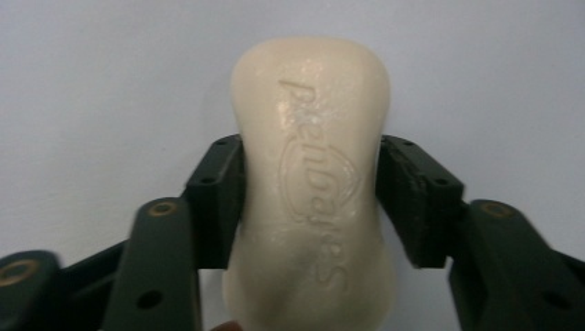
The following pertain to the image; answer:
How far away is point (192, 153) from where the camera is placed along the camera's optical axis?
11.4 cm

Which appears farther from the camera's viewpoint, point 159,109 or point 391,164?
point 159,109

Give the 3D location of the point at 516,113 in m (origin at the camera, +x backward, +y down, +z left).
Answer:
(-0.118, -0.021, -0.089)

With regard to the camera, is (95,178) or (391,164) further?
(95,178)

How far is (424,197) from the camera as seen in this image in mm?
71

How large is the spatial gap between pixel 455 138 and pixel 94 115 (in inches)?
5.54

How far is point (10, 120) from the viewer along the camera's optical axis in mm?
114

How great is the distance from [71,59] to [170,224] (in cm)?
9.6

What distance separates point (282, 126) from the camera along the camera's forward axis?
83mm

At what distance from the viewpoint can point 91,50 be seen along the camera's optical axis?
0.384 ft

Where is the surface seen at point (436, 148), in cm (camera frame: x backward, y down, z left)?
(-11.6, -0.7, -5.6)

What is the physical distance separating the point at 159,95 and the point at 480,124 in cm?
12.6

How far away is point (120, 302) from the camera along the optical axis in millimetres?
48

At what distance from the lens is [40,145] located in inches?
4.47

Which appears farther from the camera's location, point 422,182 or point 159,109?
point 159,109

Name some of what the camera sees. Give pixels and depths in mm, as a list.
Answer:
- cream soap bar [311,171]: 81 mm

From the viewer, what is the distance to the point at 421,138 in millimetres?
116

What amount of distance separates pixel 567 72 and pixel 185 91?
15.3cm
